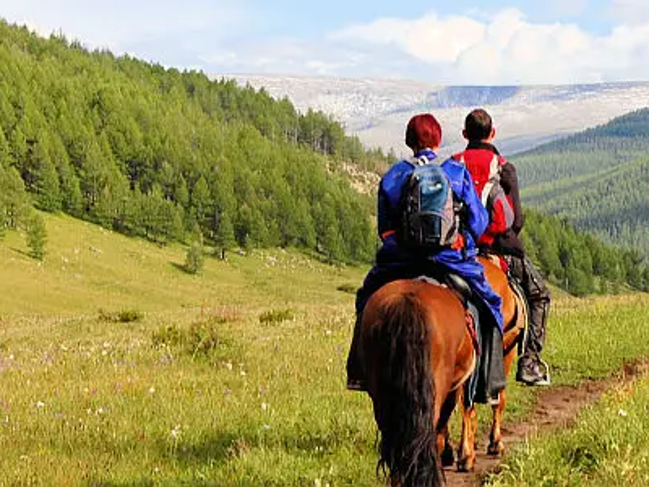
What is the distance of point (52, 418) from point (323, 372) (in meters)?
4.74

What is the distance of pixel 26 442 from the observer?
982cm

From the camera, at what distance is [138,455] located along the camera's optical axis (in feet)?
30.0

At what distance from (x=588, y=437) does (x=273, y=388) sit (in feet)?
18.1

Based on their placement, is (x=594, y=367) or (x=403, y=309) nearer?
(x=403, y=309)

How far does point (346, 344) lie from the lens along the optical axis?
1725cm

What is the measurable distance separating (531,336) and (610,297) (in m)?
20.3

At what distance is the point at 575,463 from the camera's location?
8.20m

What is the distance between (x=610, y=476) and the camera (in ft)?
23.4

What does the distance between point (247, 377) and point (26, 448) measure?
482 centimetres

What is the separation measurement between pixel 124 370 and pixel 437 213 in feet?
28.2

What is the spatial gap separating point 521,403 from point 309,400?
10.6ft

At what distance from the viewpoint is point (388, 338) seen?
260 inches

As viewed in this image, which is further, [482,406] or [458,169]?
[482,406]

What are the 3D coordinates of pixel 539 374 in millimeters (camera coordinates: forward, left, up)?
(10398, -2439, -1484)

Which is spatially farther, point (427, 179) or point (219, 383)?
point (219, 383)

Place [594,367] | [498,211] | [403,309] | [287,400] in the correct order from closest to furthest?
[403,309] < [498,211] < [287,400] < [594,367]

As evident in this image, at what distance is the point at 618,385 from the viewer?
12499 mm

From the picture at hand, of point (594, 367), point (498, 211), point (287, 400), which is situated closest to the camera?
point (498, 211)

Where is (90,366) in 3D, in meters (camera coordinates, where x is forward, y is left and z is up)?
(15.64, 3.74, -1.98)

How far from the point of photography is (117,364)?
51.2ft

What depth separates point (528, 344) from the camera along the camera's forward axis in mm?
10504

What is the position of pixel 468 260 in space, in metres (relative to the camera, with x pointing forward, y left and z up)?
(7.96, -1.24, -0.15)
